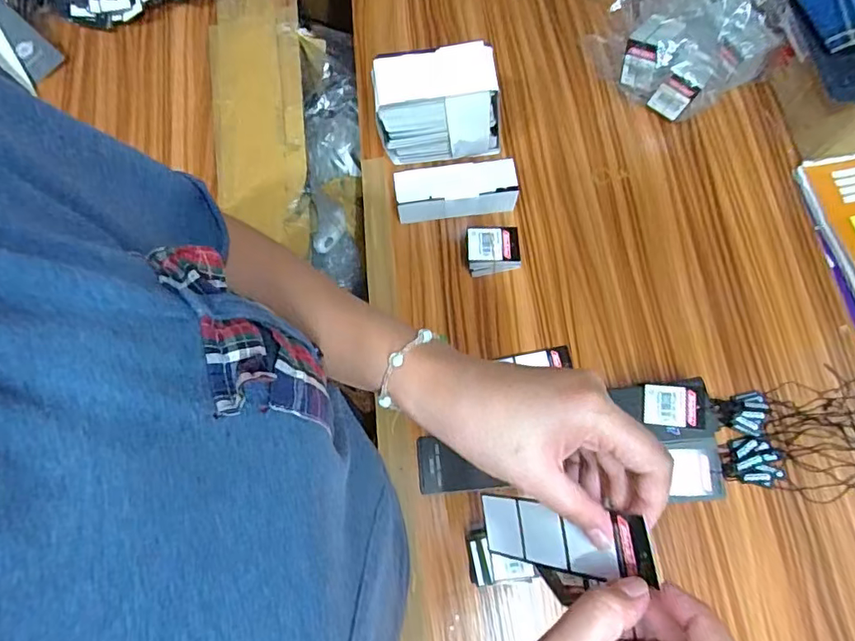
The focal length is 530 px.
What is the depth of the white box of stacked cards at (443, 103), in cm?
53.8
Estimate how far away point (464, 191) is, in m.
0.522
